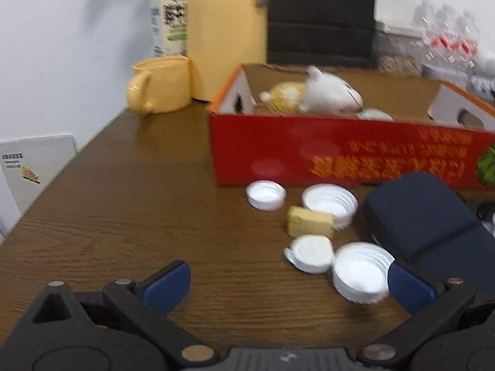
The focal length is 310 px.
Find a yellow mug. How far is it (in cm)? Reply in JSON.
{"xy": [161, 84], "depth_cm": 42.6}
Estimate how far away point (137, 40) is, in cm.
64.7
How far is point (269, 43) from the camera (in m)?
0.58
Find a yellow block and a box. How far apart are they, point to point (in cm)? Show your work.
Yellow block: at (310, 220), depth ≈ 21.2 cm
Box: at (354, 158), depth ≈ 26.4 cm
Offset in the image plane ≈ 6.4 cm
Depth offset = 26.4 - 21.2 = 5.2 cm
Distance = √(offset in the image plane² + depth offset²) = √(6.4² + 5.2²) = 8.2 cm
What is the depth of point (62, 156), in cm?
78.8
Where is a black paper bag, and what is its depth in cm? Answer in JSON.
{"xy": [324, 0], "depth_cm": 53.6}
